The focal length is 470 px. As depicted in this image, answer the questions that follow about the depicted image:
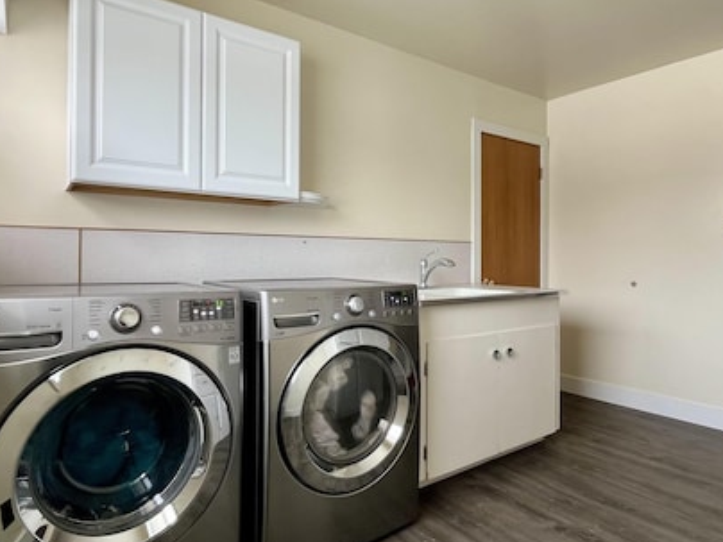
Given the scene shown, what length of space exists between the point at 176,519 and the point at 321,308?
0.75 m

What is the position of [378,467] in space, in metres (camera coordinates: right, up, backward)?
(0.07, -0.75, -1.83)

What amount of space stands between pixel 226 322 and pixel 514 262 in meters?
2.67

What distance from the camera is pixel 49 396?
3.97ft

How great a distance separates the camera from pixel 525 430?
8.14 ft

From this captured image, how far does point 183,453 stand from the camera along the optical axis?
147 cm

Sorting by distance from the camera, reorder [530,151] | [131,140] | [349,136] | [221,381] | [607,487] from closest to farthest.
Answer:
[221,381] → [131,140] → [607,487] → [349,136] → [530,151]

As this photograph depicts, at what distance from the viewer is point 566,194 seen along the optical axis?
3.76 m

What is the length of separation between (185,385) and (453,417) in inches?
49.5

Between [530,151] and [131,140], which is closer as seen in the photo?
[131,140]

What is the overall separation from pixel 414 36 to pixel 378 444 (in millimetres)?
2236

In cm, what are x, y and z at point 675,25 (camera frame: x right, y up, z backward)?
(177, 138, -253)

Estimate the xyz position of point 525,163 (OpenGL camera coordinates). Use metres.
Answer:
(1.31, 0.86, -3.66)

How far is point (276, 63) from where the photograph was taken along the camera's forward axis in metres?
2.06

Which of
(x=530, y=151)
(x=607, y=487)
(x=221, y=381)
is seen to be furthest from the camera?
(x=530, y=151)

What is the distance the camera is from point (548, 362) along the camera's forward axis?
2594 millimetres

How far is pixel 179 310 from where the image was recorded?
1.39 metres

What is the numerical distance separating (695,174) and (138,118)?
3292 millimetres

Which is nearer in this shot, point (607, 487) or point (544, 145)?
point (607, 487)

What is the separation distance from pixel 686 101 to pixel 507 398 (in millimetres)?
2369

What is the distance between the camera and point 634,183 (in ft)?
10.9

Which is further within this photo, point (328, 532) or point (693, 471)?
point (693, 471)

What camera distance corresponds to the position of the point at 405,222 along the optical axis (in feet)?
9.69
